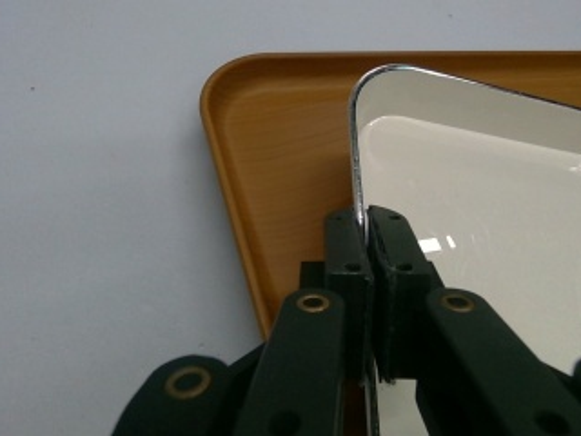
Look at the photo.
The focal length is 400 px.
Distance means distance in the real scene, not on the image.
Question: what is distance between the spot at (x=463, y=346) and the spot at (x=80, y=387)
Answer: 3.7 in.

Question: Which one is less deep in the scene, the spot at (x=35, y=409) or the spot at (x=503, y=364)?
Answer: The spot at (x=503, y=364).

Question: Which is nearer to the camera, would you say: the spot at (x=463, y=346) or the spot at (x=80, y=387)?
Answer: The spot at (x=463, y=346).

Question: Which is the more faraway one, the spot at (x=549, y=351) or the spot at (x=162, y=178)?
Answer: The spot at (x=162, y=178).

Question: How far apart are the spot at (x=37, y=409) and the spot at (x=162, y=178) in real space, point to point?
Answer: 3.0 in.

